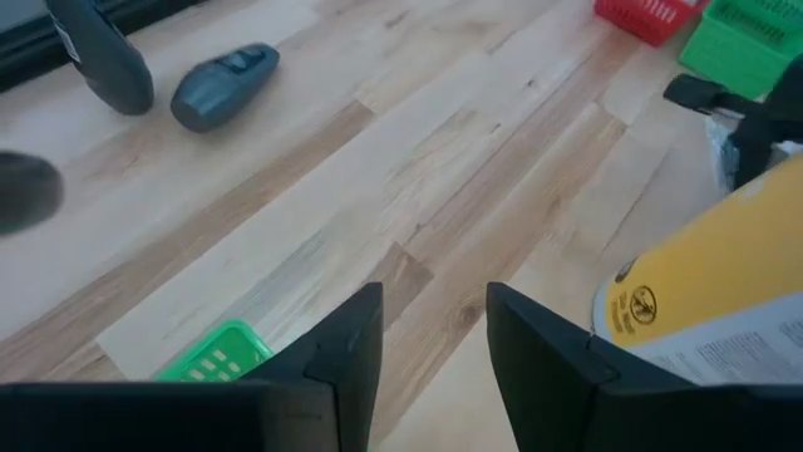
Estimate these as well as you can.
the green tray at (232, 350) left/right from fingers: Left by 10.3 centimeters
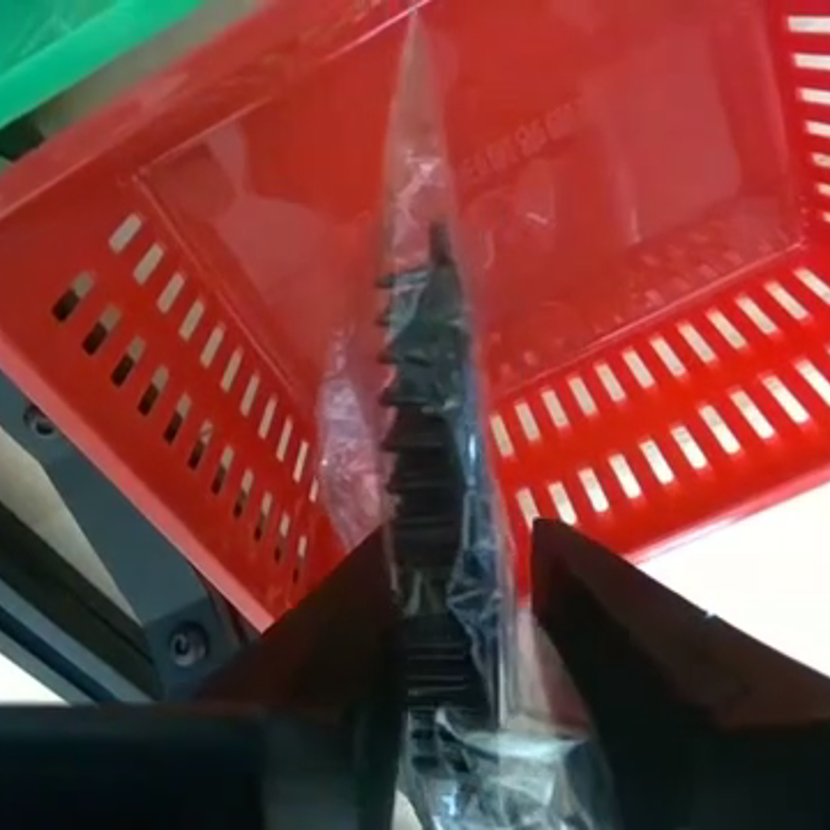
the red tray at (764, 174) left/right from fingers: Right by 6.7 centimeters
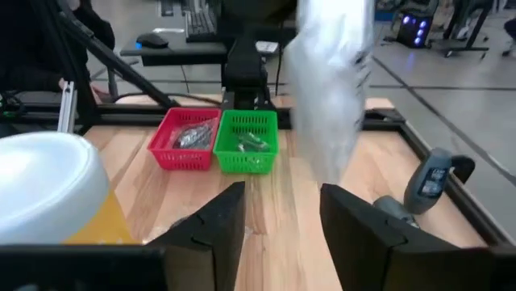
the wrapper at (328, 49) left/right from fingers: Right by 1.8 centimeters
